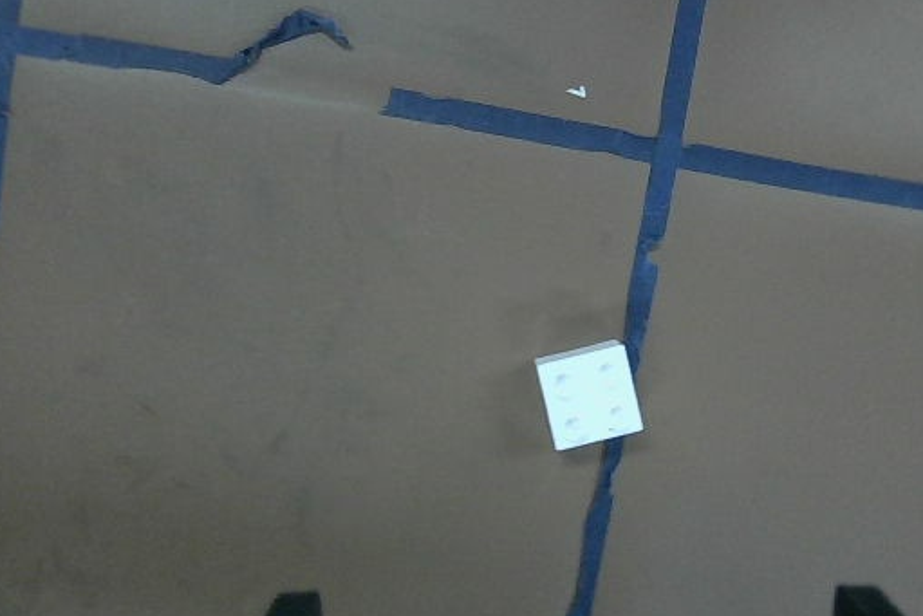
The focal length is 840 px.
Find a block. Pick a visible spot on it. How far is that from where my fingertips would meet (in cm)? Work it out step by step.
Where the fingertips would meet: pixel (573, 609), depth ≈ 16.0 cm
Block: pixel (586, 383), depth ≈ 29.4 cm
Ahead = object depth - fingertip depth = 29.4 - 16.0 = 13.4 cm
Right of the fingertips ≈ 1.4 cm
Down from the fingertips ≈ -3.1 cm
Total distance = √(ahead² + right² + down²) = √(13.4² + 1.4² + (-3.1)²) = 13.8 cm
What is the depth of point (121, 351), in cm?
30.3
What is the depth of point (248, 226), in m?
0.302
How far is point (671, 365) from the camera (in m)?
0.319
